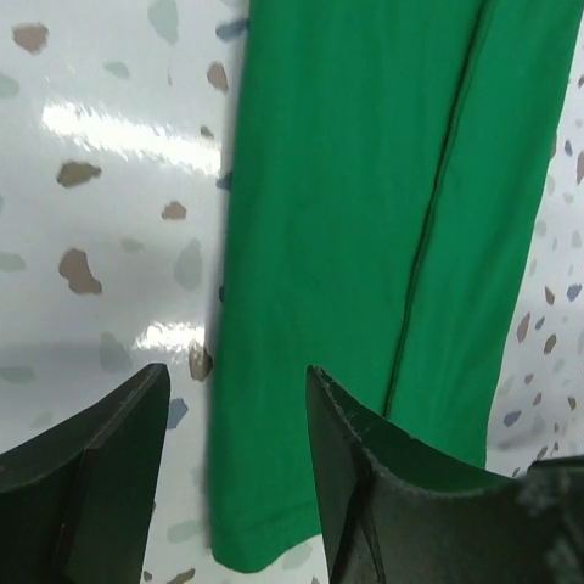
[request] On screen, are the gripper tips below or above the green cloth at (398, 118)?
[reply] The gripper tips appear below the green cloth at (398, 118) in the shot.
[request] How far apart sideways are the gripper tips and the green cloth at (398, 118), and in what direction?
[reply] The left-right offset of the green cloth at (398, 118) with respect to the end effector is 2.9 in right.
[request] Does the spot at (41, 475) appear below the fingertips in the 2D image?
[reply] Yes.
